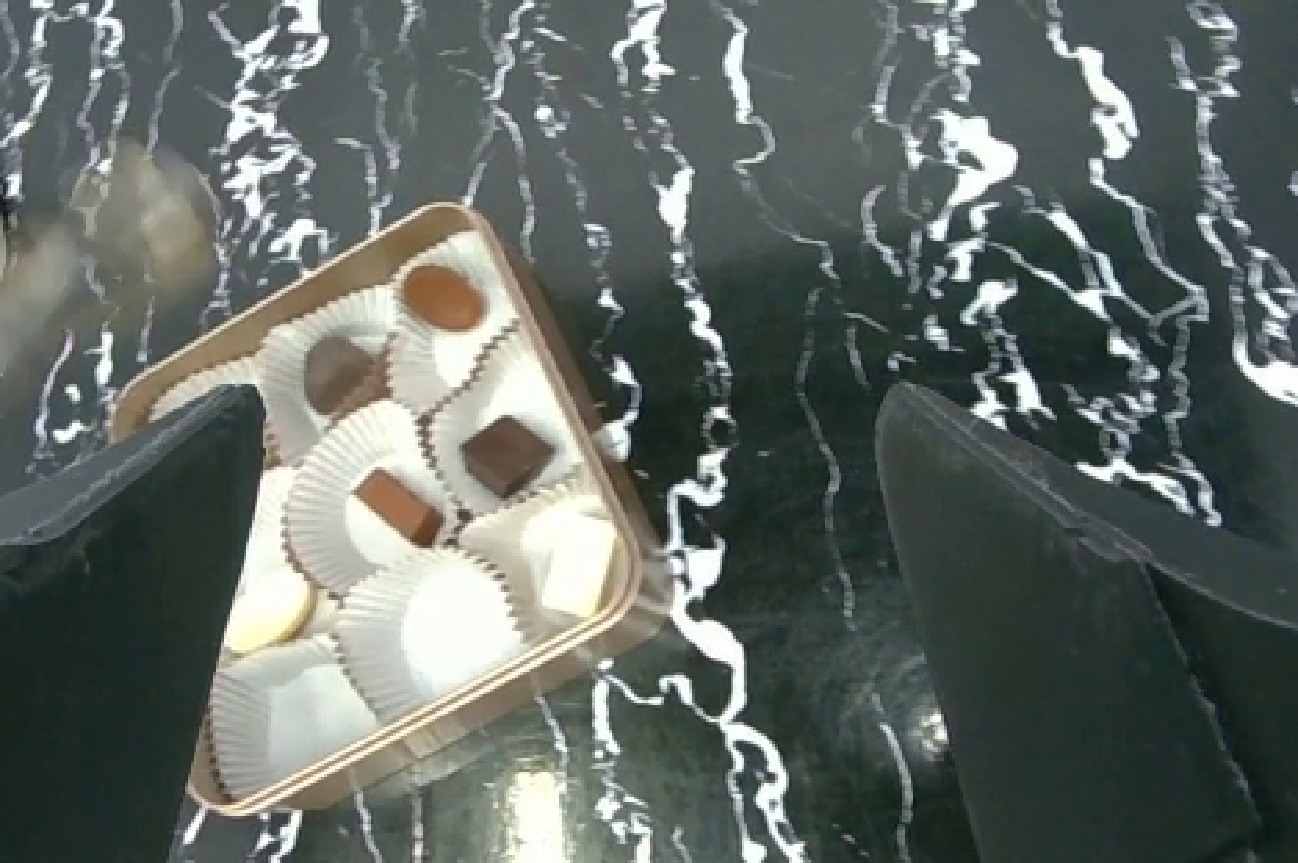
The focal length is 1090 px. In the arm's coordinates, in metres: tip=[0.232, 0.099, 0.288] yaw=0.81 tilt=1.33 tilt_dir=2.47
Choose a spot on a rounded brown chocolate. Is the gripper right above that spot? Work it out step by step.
Rounded brown chocolate: at (441, 297)
Where the gripper would land: (845, 642)
Offset right in the image ≈ -0.153 m
Offset up in the image ≈ 0.146 m
Image right, in the arm's axes = (cos(yaw), sin(yaw)) = (cos(0.81), sin(0.81)) = (0.689, 0.724)
Image up, in the arm's axes = (-sin(yaw), cos(yaw)) = (-0.724, 0.689)
Move = offset right · image right + offset up · image up = -0.153 · (0.689, 0.724) + 0.146 · (-0.724, 0.689) = (-0.211, -0.010) m
New position = tip + move = (0.232, 0.099) + (-0.211, -0.010) = (0.021, 0.089) m
Distance to move = √((-0.211)² + (-0.010)²) = 0.211 m
Lined up (within 0.02 m)? 0.211 ≥ 0.02, so no
